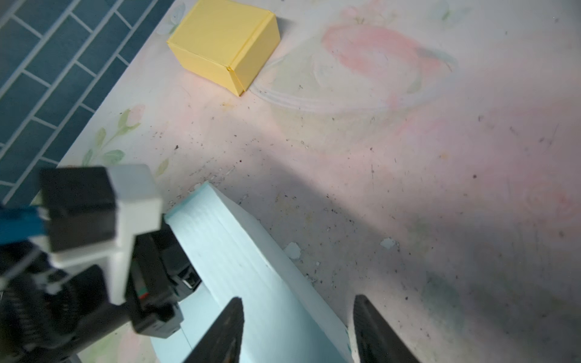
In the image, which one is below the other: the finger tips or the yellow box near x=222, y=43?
the finger tips

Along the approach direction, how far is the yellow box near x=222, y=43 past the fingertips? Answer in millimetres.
about 293 millimetres

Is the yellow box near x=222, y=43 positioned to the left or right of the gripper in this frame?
left

